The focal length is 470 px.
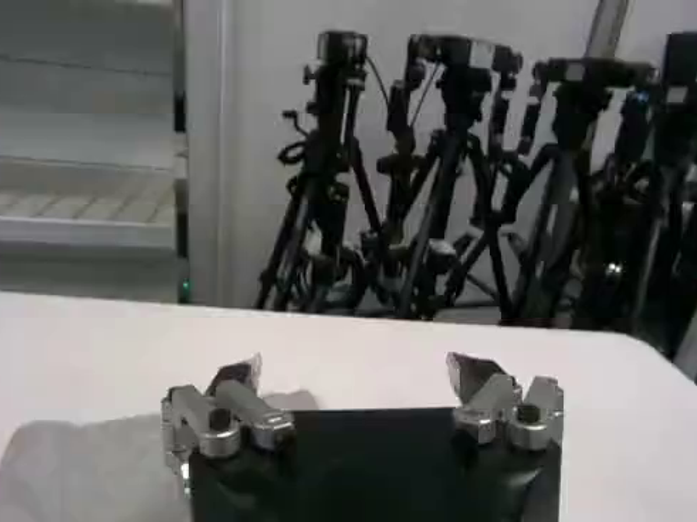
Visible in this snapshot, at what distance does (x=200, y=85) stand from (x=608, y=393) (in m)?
1.025

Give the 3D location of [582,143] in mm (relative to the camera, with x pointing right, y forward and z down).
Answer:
(506, 1016, -253)

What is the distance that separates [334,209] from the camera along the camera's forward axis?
2.689 feet

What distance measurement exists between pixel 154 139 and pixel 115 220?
0.345 meters

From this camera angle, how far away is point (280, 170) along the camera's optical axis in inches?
52.07

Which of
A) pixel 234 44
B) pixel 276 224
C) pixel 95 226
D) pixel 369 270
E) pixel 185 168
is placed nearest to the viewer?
pixel 185 168

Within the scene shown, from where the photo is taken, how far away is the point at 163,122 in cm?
106.3

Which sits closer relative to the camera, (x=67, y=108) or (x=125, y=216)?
(x=125, y=216)

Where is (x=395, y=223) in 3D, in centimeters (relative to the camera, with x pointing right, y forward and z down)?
(9.6, 96.9, -7.7)

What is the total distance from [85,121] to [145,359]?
90.7cm

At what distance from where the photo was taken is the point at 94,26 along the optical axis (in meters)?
0.976

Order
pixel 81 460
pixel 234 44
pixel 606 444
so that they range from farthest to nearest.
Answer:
1. pixel 234 44
2. pixel 606 444
3. pixel 81 460

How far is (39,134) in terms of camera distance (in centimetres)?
103.2

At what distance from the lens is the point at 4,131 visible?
3.343 feet

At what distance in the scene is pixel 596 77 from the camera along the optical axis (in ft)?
3.083

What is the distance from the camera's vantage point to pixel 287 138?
1298 mm

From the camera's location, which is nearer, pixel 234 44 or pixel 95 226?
pixel 95 226

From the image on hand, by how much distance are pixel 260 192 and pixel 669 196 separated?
1018 millimetres

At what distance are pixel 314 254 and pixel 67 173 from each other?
57.4 centimetres

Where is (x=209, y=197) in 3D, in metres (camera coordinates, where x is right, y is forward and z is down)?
(-0.352, 1.190, -0.159)

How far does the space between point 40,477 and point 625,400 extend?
15.37 inches

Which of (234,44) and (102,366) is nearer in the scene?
(102,366)

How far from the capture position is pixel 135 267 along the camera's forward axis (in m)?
1.126
